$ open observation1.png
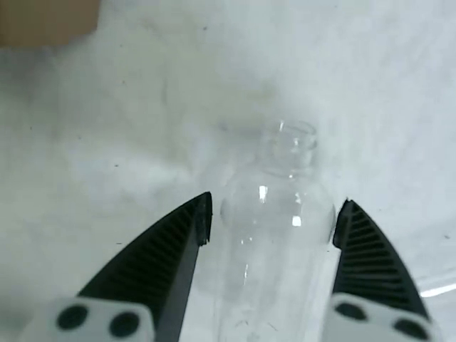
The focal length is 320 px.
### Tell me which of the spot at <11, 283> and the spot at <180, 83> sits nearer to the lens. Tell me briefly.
The spot at <180, 83>.

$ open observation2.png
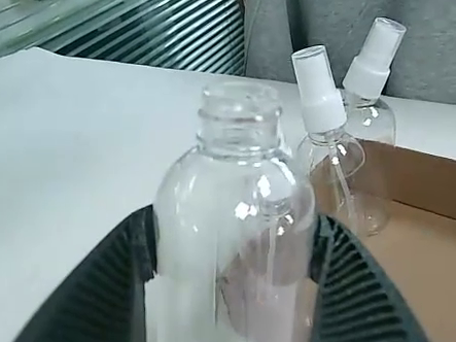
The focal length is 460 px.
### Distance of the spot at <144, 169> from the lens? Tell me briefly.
Depth: 45 cm.

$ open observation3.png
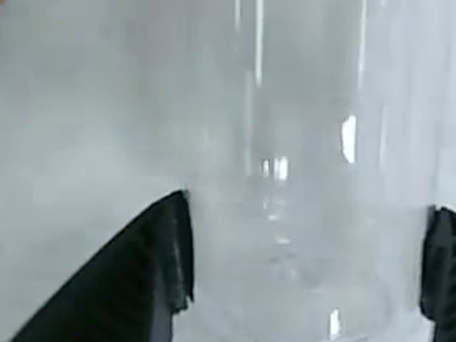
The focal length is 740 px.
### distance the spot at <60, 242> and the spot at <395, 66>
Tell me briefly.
About 8 cm.

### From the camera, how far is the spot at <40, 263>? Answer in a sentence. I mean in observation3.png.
The spot at <40, 263> sits about 17 cm away.

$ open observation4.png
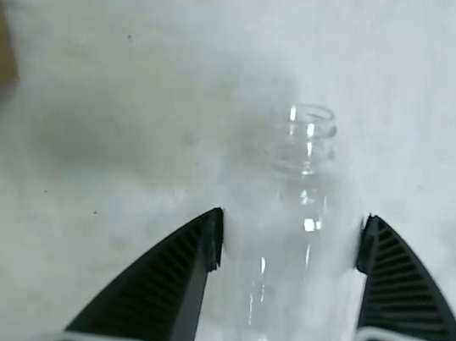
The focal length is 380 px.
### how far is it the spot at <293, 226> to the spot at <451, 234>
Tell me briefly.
Straight line: 6 cm.

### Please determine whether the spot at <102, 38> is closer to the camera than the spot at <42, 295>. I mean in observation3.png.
yes

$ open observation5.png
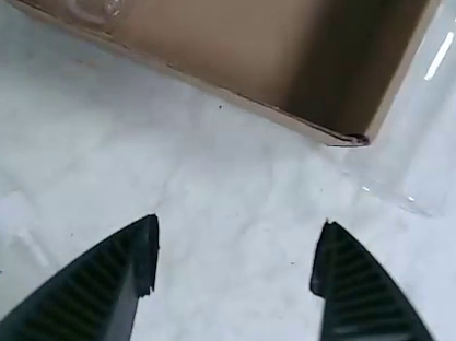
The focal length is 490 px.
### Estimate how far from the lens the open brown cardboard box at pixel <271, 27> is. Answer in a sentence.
It's roughly 24 cm from the lens.

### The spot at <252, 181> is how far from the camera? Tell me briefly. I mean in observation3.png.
Roughly 16 cm.

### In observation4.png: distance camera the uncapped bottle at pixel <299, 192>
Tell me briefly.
14 cm, roughly.

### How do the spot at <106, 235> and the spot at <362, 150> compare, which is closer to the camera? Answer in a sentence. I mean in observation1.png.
The spot at <362, 150> is nearer.

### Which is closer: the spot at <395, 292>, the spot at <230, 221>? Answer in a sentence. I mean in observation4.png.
The spot at <395, 292> is closer to the camera.

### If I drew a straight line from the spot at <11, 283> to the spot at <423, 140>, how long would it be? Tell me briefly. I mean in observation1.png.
Roughly 22 cm.

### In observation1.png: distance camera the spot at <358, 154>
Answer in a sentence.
The spot at <358, 154> sits about 14 cm away.

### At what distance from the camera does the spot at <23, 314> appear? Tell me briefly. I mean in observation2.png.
Approximately 33 cm.

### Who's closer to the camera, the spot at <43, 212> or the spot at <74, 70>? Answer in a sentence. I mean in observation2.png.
The spot at <43, 212> is nearer.

